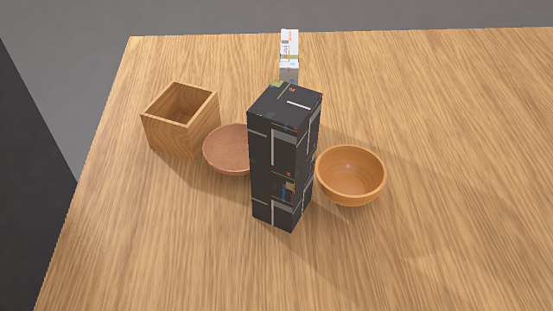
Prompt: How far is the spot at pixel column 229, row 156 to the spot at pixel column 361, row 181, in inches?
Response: 7

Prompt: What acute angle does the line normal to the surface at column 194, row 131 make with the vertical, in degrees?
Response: 90

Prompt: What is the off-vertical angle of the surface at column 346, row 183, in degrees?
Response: 90

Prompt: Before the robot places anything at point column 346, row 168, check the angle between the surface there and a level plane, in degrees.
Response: 46

